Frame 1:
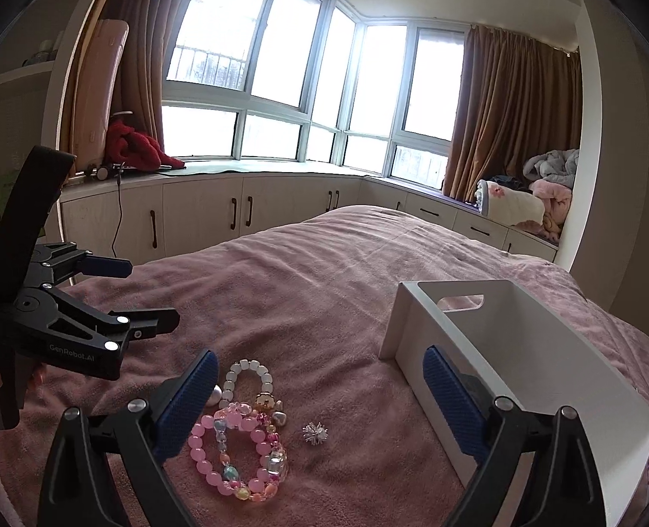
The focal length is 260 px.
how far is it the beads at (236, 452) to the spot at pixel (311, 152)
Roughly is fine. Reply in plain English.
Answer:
242 centimetres
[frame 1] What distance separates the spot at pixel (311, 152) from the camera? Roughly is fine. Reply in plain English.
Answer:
228 centimetres from the camera.
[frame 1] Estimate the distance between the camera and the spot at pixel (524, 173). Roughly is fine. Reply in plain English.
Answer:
146 centimetres.
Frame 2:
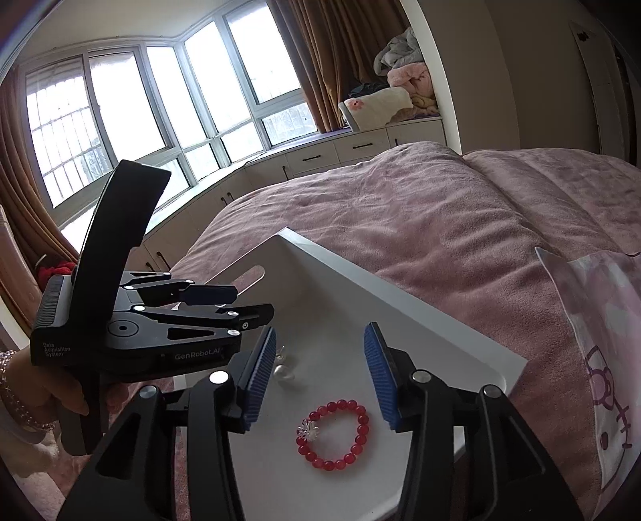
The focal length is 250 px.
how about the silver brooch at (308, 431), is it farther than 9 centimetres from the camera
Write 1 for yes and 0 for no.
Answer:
1
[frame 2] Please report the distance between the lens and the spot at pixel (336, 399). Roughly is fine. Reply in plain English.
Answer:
About 21 centimetres from the camera.
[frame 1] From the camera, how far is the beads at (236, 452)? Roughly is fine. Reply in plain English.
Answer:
I'd estimate 16 centimetres.
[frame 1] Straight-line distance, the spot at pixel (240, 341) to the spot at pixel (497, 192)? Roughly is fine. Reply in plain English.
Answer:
I get 163 centimetres.
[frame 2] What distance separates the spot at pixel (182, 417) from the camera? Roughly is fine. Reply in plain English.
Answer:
The depth is 6 centimetres.
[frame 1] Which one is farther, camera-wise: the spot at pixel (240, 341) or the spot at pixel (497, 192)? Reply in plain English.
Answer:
The spot at pixel (497, 192) sits farther back.
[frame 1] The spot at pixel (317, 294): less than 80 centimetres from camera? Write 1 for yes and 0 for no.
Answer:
1
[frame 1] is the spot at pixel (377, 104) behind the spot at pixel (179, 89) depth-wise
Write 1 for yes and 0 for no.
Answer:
1
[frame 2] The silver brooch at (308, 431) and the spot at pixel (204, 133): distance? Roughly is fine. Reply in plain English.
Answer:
Close to 276 centimetres.
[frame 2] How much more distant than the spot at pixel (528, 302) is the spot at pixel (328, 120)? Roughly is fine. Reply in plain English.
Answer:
Close to 160 centimetres.
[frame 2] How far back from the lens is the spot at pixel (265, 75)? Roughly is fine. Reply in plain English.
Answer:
I'd estimate 172 centimetres.
